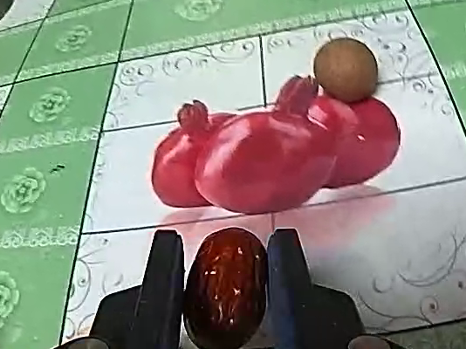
Would a person carrying the brown longan over to the dark red date have to move it toward the right or the left side of the photo?
=> Left.
Measured from the camera, is the brown longan closer or farther than the dark red date?
=> Farther.
Does the brown longan have a width above 1 cm? Answer yes or no.
=> Yes.
